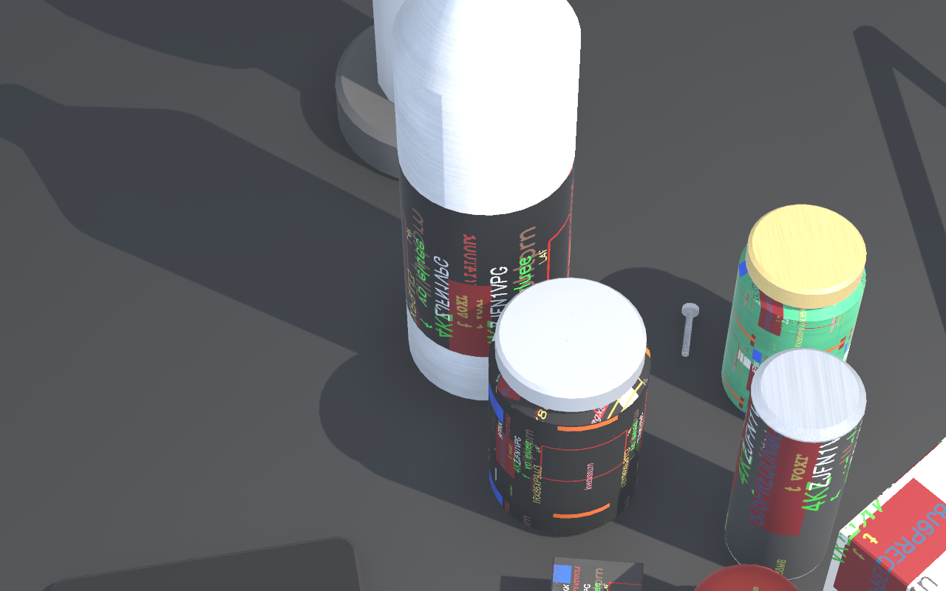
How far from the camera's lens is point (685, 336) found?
3.417 ft

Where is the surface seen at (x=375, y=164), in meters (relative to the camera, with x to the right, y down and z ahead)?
(-0.058, -0.078, 1.121)

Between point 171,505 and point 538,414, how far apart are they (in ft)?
0.717

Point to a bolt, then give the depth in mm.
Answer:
[689, 315], 1050 mm

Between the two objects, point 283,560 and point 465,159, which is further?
point 283,560

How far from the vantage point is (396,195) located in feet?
3.661

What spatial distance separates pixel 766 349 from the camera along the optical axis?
0.958m

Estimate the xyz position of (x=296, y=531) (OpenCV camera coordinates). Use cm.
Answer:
(-9.1, 12.3, 97.3)

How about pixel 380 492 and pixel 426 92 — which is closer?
pixel 426 92

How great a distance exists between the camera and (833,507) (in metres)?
0.908

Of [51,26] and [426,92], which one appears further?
[51,26]

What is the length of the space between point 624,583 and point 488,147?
22.3cm

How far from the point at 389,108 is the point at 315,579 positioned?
30.5cm

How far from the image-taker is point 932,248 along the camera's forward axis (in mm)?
1087

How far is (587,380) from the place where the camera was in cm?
87.7

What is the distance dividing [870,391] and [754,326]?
0.110 meters

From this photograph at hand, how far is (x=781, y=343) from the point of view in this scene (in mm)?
949

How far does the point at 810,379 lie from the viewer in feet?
2.840
